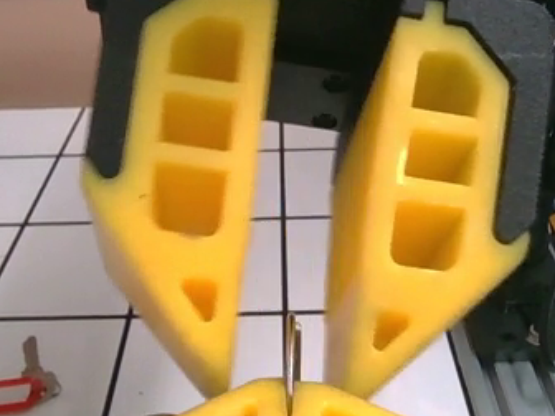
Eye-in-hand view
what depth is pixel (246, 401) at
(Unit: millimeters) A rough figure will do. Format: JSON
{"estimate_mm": 85}
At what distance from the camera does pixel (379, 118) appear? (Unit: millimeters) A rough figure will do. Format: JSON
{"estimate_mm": 107}
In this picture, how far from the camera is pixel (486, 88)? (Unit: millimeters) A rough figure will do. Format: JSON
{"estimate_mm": 106}
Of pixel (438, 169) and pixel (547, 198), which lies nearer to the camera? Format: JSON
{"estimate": "pixel (438, 169)"}
